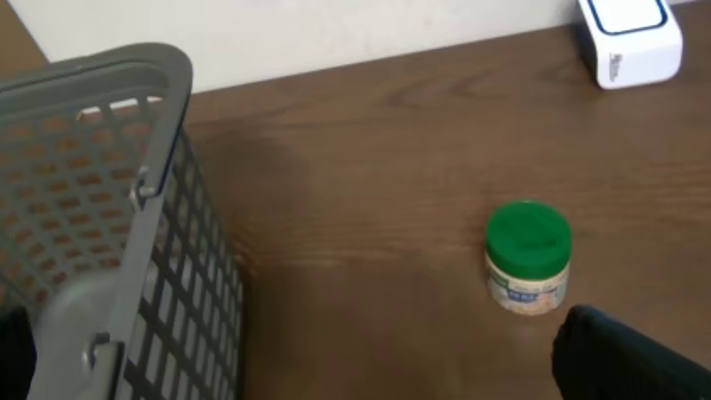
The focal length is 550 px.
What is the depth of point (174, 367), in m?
0.321
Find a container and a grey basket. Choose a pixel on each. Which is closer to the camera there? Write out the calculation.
Container: pixel (527, 248), depth ≈ 43.6 cm
Grey basket: pixel (24, 198), depth ≈ 53.0 cm
Depths: 43.6 < 53.0
Answer: container
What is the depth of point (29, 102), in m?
0.452
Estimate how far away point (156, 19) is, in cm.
78.5
